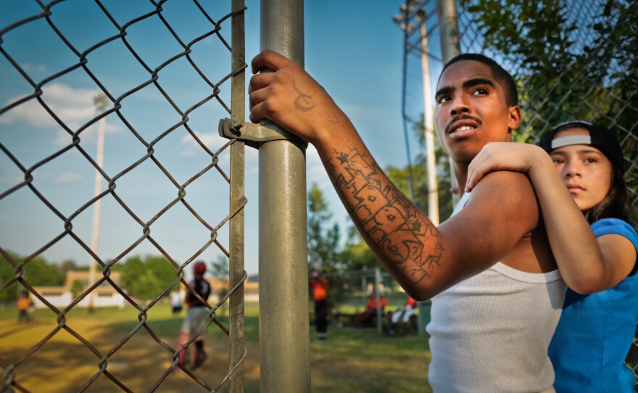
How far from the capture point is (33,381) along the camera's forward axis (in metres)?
7.56

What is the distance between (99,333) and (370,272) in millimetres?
11350

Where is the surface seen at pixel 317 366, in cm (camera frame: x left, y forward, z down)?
(2, 768, 313)

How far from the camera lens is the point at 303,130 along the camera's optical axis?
3.22 feet

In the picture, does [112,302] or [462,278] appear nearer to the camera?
[462,278]

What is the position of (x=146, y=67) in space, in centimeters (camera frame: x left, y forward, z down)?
(40, 97, -30)

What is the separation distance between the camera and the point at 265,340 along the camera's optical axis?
3.22 ft

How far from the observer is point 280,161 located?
102 centimetres

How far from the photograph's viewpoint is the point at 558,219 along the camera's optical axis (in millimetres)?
1208

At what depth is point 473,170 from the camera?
1.25 m

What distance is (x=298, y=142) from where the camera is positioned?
1.05 m

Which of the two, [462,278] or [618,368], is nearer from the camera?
[462,278]

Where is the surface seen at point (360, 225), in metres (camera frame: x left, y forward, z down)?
(-0.10, 0.97, 0.07)

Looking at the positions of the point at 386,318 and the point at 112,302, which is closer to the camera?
the point at 386,318

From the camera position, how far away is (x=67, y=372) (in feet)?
27.3

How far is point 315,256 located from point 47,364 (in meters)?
16.3

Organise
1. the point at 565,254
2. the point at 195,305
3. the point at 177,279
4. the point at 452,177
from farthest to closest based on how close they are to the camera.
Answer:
the point at 195,305
the point at 452,177
the point at 565,254
the point at 177,279

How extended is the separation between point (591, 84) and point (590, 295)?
2.01 metres

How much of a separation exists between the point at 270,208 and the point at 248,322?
20810 millimetres

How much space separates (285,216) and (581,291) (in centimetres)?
100

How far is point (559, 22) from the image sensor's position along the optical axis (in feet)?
10.3

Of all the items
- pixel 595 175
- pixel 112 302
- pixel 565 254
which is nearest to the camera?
pixel 565 254

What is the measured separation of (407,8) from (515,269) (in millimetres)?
3191
